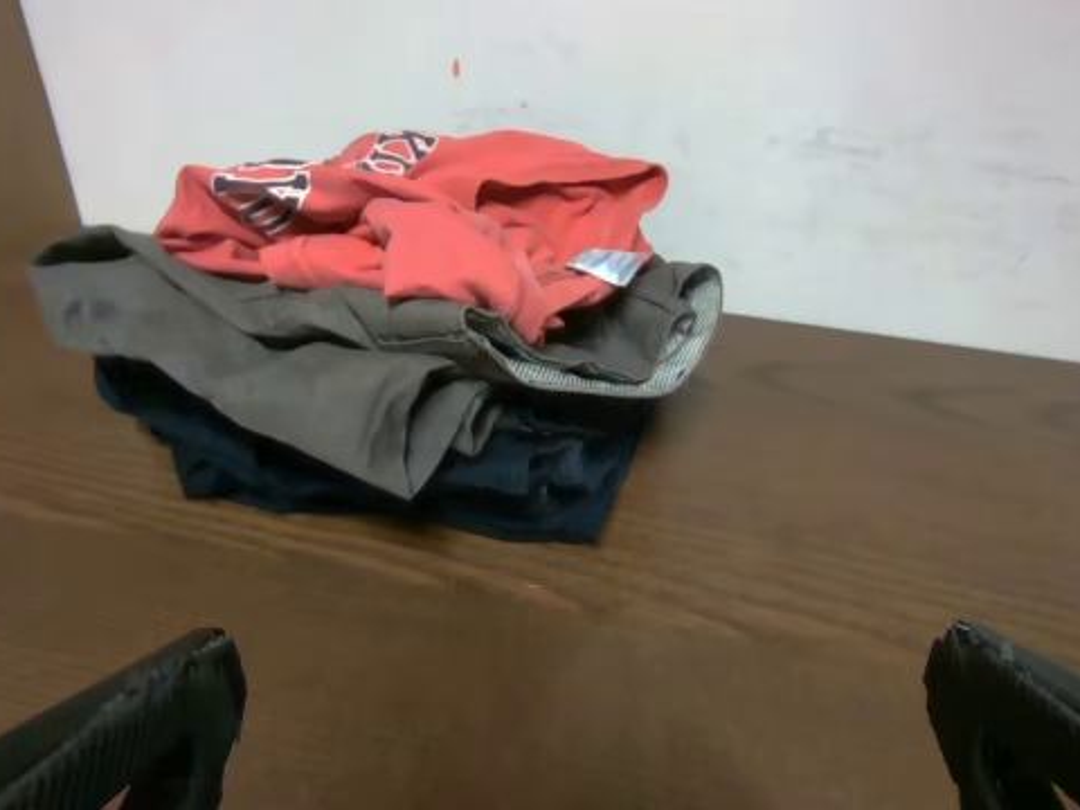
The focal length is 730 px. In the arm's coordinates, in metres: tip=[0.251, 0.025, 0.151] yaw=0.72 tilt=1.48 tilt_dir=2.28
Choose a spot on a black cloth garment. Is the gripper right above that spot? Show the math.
Black cloth garment: at (529, 491)
Spot straight below the gripper: below the picture
Error right in the picture ≈ -0.012 m
Error up in the picture ≈ 0.194 m
Picture right, in the arm's axes = (cos(yaw), sin(yaw)) = (cos(0.72), sin(0.72)) = (0.752, 0.659)
Picture up, in the arm's axes = (-sin(yaw), cos(yaw)) = (-0.659, 0.752)
Move = error right * picture right + error up * picture up = -0.012 * (0.752, 0.659) + 0.194 * (-0.659, 0.752) = (-0.137, 0.138) m
New position = tip + move = (0.251, 0.025) + (-0.137, 0.138) = (0.114, 0.163) m
Length of the move = sqrt((-0.137)^2 + 0.138^2) = 0.194 m
Lined up (within 0.02 m)? 0.194 >= 0.02, so no
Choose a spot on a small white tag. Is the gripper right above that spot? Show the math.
Small white tag: at (610, 266)
Spot straight below the gripper: below the picture
Error right in the picture ≈ 0.017 m
Error up in the picture ≈ 0.297 m
Picture right, in the arm's axes = (cos(yaw), sin(yaw)) = (cos(0.72), sin(0.72)) = (0.752, 0.659)
Picture up, in the arm's axes = (-sin(yaw), cos(yaw)) = (-0.659, 0.752)
Move = error right * picture right + error up * picture up = 0.017 * (0.752, 0.659) + 0.297 * (-0.659, 0.752) = (-0.183, 0.235) m
New position = tip + move = (0.251, 0.025) + (-0.183, 0.235) = (0.068, 0.260) m
Length of the move = sqrt((-0.183)^2 + 0.235^2) = 0.298 m
Lined up (within 0.02 m)? 0.298 >= 0.02, so no
